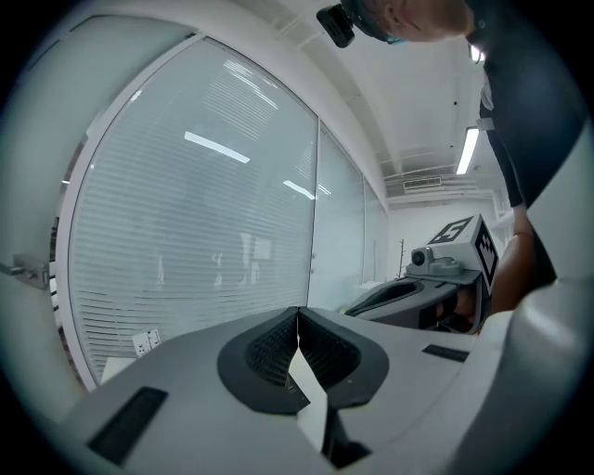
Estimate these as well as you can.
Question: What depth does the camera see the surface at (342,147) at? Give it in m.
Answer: The surface at (342,147) sits about 1.333 meters away.

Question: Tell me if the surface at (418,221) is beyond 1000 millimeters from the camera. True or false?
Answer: True

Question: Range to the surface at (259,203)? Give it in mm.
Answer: Maybe 635 millimeters.

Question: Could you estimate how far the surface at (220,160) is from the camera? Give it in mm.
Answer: I'd say 494 millimeters.

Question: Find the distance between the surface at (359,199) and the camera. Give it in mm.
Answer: The surface at (359,199) sits about 1584 millimeters away.

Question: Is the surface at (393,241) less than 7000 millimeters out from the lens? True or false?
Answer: True

